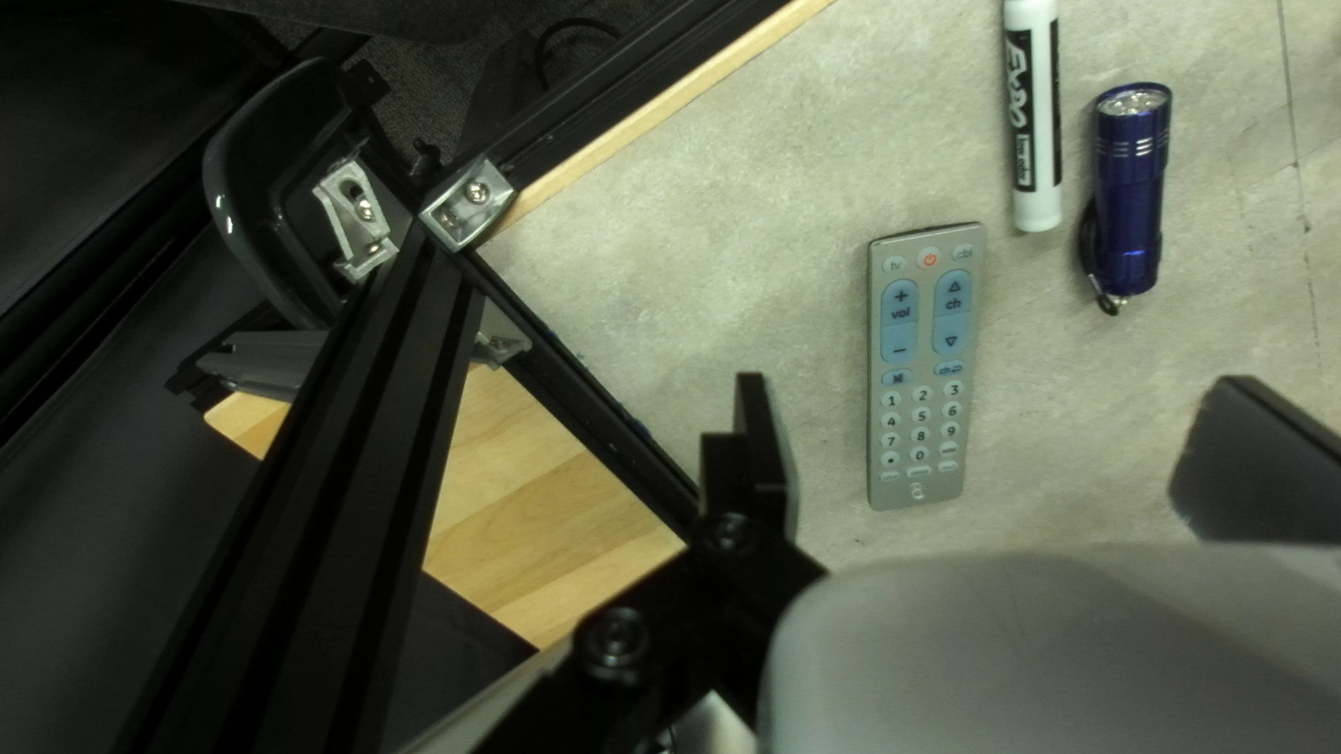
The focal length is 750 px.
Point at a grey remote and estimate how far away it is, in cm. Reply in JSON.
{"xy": [925, 366], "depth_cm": 33.6}
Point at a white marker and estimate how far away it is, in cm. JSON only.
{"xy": [1034, 119], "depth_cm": 27.8}
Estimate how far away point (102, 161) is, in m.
0.710
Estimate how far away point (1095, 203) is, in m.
0.314
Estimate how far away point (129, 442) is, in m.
0.619
